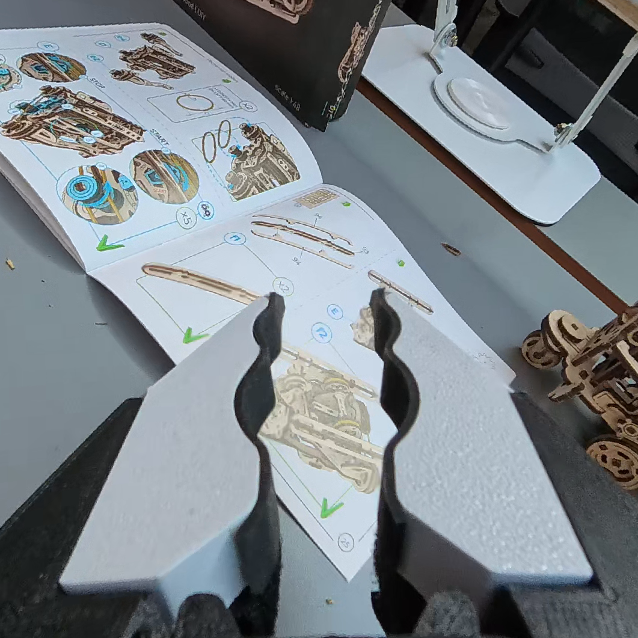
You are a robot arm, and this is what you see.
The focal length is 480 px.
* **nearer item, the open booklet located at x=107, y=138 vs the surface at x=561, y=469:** The surface at x=561, y=469.
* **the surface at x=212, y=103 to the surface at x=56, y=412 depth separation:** 0.10 meters.
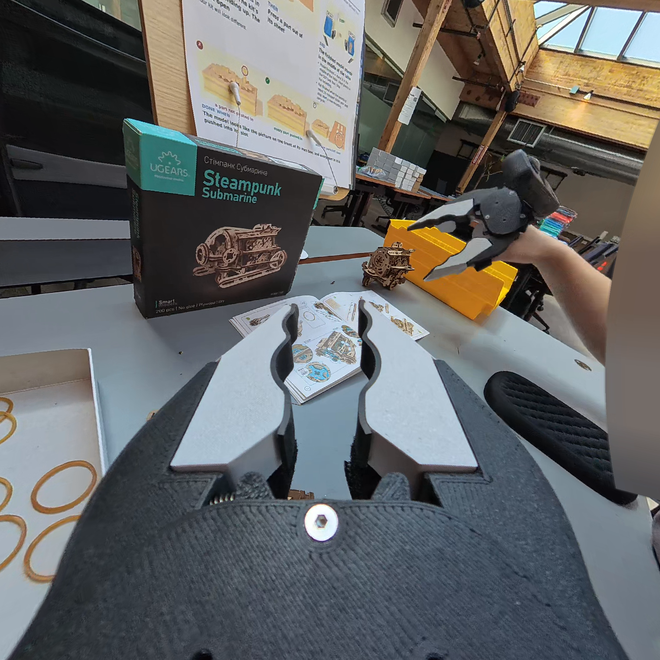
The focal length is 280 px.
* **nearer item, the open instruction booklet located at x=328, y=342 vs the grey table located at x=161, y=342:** The grey table.
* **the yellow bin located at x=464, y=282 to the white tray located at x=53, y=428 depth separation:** 0.39 meters.
